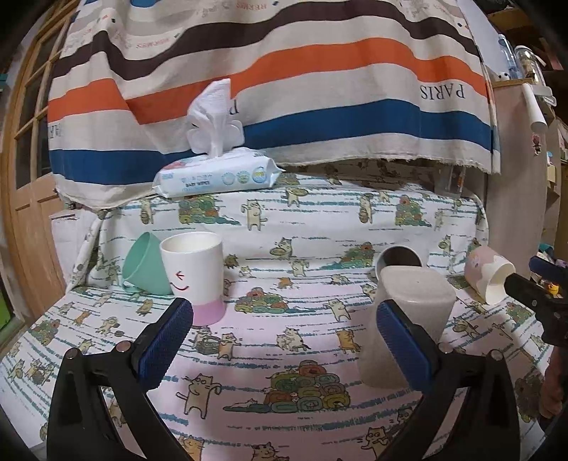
- depth of the spot at (180, 172): 31.3cm
- Euclidean the spot at (216, 325)–the spot at (112, 142): 36.0cm
- more distant: the spot at (344, 95) or the spot at (216, 325): the spot at (344, 95)
